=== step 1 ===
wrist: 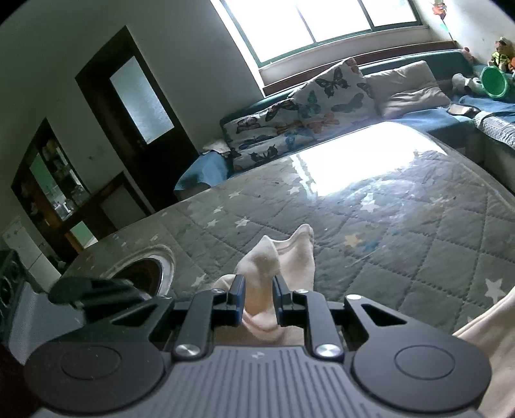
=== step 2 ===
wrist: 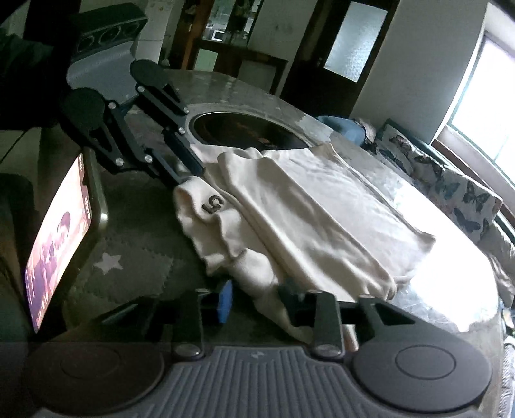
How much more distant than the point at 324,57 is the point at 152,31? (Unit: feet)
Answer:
2.0 ft
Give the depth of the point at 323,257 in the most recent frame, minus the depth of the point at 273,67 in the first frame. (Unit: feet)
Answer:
-6.1 ft
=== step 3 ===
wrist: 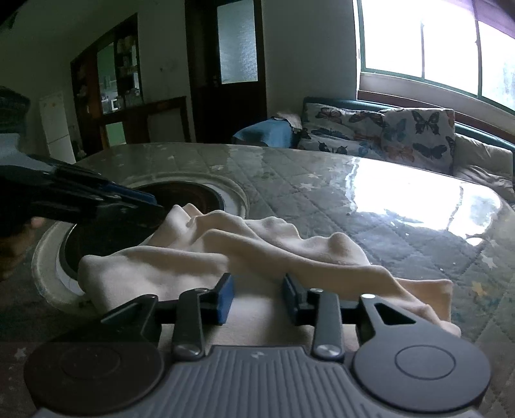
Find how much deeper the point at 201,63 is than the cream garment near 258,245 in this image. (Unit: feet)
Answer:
6.4 ft
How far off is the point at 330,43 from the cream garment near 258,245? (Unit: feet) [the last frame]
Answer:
6.5 ft
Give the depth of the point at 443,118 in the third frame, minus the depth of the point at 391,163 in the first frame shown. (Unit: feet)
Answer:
2.8 ft
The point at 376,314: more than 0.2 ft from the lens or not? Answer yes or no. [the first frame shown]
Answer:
yes
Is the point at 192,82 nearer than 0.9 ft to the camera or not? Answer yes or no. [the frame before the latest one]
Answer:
no
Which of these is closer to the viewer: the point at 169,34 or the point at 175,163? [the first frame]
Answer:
the point at 169,34
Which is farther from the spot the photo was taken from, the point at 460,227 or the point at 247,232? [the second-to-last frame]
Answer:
the point at 460,227
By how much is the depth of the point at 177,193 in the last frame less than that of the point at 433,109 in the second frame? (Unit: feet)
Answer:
3.5 ft
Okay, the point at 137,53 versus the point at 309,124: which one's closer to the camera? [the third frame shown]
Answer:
the point at 309,124
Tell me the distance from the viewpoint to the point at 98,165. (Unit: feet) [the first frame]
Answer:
7.6 ft
